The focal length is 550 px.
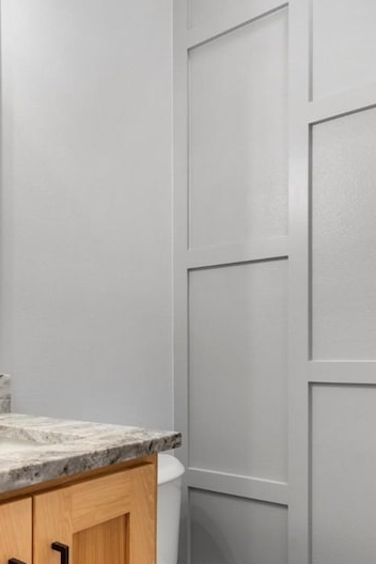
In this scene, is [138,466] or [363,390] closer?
[138,466]

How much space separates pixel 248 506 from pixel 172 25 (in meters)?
1.78

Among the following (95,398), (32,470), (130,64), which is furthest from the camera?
(130,64)

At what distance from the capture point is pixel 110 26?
6.18ft

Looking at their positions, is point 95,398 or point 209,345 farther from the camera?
point 209,345

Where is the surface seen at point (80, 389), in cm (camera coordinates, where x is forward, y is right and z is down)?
(159, -32, 32)

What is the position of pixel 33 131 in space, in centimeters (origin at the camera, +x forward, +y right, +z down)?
(153, -42, -40)

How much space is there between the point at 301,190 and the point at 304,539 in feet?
3.63

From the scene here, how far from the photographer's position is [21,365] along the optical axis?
4.59 feet

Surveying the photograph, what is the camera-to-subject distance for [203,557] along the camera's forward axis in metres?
1.90

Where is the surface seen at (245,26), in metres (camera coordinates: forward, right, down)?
(2.05, 0.18, -0.85)

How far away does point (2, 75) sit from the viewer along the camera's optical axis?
146cm

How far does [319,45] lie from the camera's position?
1.88 metres

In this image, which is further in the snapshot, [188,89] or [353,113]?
[188,89]

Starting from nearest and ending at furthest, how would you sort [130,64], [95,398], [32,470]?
1. [32,470]
2. [95,398]
3. [130,64]

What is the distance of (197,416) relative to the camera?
78.0 inches

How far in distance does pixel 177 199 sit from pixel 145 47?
0.52 m

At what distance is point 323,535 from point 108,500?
1110 millimetres

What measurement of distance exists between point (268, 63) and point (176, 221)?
0.59 m

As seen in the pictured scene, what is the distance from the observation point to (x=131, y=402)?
5.92 ft

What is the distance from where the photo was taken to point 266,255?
1.89 metres

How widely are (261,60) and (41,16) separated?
75cm

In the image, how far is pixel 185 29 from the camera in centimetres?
218
